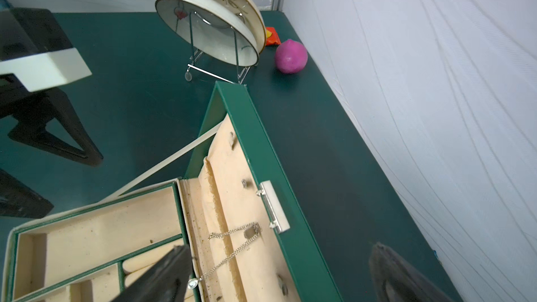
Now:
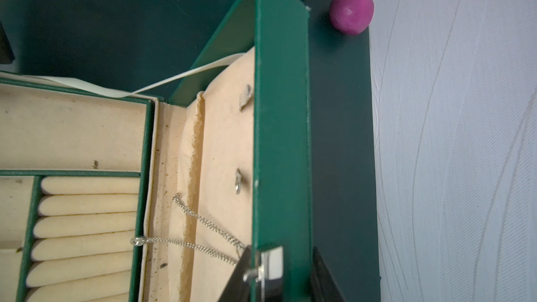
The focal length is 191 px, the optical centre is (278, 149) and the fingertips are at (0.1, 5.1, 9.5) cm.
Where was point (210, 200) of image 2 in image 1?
[234, 218]
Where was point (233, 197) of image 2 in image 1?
[245, 198]
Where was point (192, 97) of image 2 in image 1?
[201, 165]
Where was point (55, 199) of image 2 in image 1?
[133, 274]
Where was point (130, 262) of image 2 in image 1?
out of view
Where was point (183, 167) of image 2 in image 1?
[209, 211]
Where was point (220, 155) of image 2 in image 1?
[230, 184]
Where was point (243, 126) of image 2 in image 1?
[237, 157]
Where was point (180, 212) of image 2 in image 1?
[218, 242]
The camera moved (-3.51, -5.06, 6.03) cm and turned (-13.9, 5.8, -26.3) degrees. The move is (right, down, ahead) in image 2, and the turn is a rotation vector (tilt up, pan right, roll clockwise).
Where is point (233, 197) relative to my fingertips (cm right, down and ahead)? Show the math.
Same point in image 1: (245, 198)
Lens distortion: small
Without the rotation = (245, 198) rotated by (13.9, -5.8, 26.3) degrees = (218, 129)
Disparity in y = 129 - 197 = -68 px
Pixels from centre = 129 - 149 = -20 px
Depth = (focal length * move down - pixels from centre * move ahead) / disparity = (191 * (-5.06) - (-20) * 6.03) / (-68) = (-966.46 - (-120.6)) / (-68) = -845.86 / (-68) = 12.4 cm
Right of the camera: about -2.9 cm
Down from the camera: about 2.9 cm
From the fingertips = (right, down, depth) - fingertips = (-2.9, 2.9, 12.4) - (0.1, 5.1, 9.5) = (-3.0, -2.2, 2.9) cm
If I closed now, would that point be between the fingertips? no
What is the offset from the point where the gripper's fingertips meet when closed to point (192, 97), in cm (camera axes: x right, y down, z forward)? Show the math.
Same point in image 1: (201, 165)
Lens distortion: small, but non-square pixels can throw off triangulation
Depth by eye: about 18.1 cm
Right of the camera: about -8.1 cm
Down from the camera: about -4.6 cm
From the fingertips = (right, down, depth) - fingertips = (-8.1, -4.6, 18.1) - (0.1, 5.1, 9.5) = (-8.2, -9.7, 8.6) cm
If I closed now, would that point be between the fingertips? no
